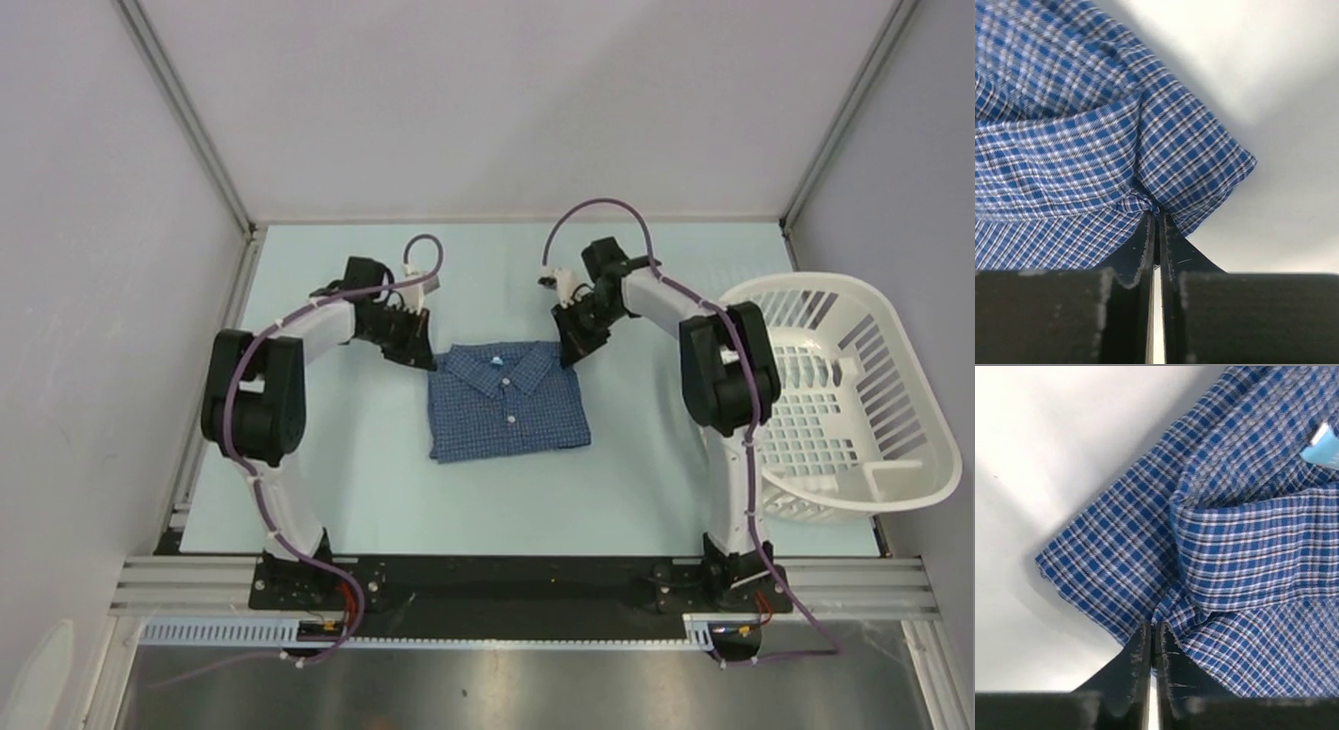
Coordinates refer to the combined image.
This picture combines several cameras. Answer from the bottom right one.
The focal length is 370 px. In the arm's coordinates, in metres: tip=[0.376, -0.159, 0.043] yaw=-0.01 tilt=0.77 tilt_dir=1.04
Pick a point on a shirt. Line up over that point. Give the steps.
Shirt: at (1276, 547)
Going straight down, the gripper lands at: (1138, 618)
Offset right in the picture: about 0.061 m
Offset up in the picture: about 0.029 m
Picture right, in the arm's axes = (cos(yaw), sin(yaw)) = (cos(-0.01), sin(-0.01)) = (1.000, -0.010)
Picture up, in the arm's axes = (-sin(yaw), cos(yaw)) = (0.010, 1.000)
Move = offset right * picture right + offset up * picture up = 0.061 * (1.000, -0.010) + 0.029 * (0.010, 1.000) = (0.061, 0.028) m
Goal = tip + move = (0.376, -0.159) + (0.061, 0.028) = (0.437, -0.131) m
Distance to move = sqrt(0.061^2 + 0.028^2) = 0.067 m
Lined up before moving (within 0.02 m)? 0.067 >= 0.02, so no
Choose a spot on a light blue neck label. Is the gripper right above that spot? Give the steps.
Light blue neck label: at (1334, 452)
Going straight down, the gripper lands at: (1138, 618)
Offset right in the picture: about 0.092 m
Offset up in the picture: about 0.070 m
Picture right, in the arm's axes = (cos(yaw), sin(yaw)) = (cos(-0.01), sin(-0.01)) = (1.000, -0.010)
Picture up, in the arm's axes = (-sin(yaw), cos(yaw)) = (0.010, 1.000)
Move = offset right * picture right + offset up * picture up = 0.092 * (1.000, -0.010) + 0.070 * (0.010, 1.000) = (0.093, 0.069) m
Goal = tip + move = (0.376, -0.159) + (0.093, 0.069) = (0.469, -0.090) m
Distance to move = sqrt(0.093^2 + 0.069^2) = 0.116 m
Lined up (within 0.02 m)? 0.116 >= 0.02, so no
